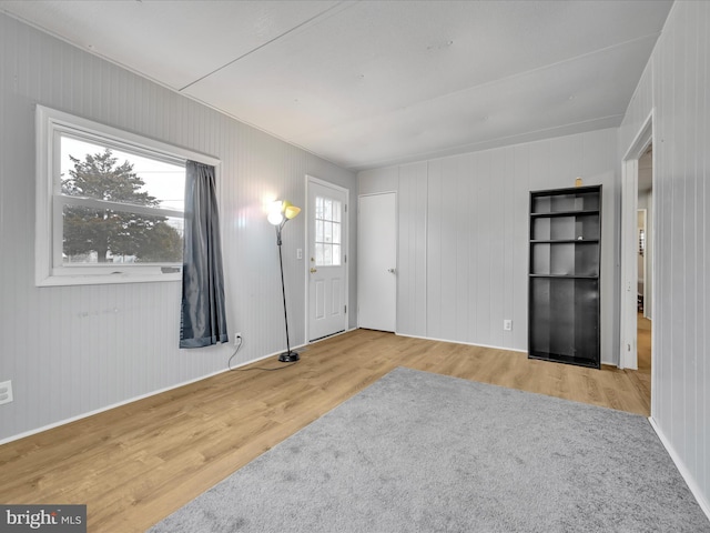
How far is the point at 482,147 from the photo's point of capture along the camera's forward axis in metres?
4.06

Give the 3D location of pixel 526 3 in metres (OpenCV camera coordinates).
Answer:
(0.98, -1.51, 1.82)

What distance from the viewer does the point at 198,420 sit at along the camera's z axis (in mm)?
2273

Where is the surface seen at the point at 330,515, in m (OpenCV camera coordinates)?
(-0.11, 1.09, 1.39)

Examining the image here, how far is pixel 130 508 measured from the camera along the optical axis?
145 centimetres

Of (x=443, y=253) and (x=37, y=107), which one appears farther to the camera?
(x=443, y=253)

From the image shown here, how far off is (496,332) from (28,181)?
15.2ft

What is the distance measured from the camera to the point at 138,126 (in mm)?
2561

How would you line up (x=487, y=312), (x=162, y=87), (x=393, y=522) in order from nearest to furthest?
(x=393, y=522) → (x=162, y=87) → (x=487, y=312)

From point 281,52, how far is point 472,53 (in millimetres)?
1364

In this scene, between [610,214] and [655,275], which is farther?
[610,214]

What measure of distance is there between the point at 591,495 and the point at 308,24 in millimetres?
3029

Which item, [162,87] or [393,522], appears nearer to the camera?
[393,522]

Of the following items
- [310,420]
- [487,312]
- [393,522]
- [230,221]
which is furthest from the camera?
[487,312]

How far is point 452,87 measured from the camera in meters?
2.70

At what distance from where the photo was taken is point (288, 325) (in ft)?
13.1

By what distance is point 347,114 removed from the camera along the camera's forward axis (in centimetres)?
324

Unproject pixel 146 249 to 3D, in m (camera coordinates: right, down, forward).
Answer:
(-1.75, -0.14, 2.67)

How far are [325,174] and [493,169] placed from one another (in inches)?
89.8

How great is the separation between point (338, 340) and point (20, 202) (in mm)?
3457

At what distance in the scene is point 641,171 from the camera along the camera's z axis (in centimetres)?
507

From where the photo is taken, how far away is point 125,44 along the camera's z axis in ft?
7.24

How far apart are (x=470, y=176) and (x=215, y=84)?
3.19m
